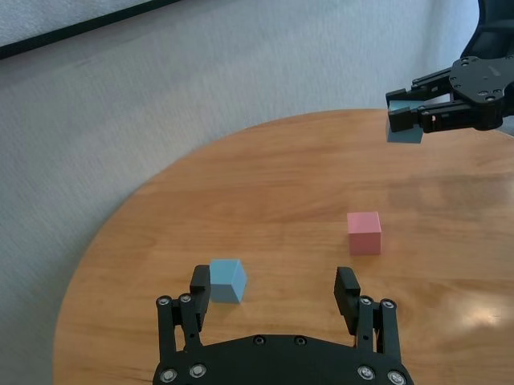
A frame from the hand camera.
> how wide the pink block seen at (365, 233) is, in cm?
3.0 cm.
> Actual length of the pink block seen at (365, 233), please. Report lengths in cm.
4.2 cm.
> Let me know the depth of the pink block seen at (365, 233). Report lengths in cm.
29.7 cm.
> please estimate depth for the light blue block seen at (228, 281)
Report lengths in cm.
29.0 cm.
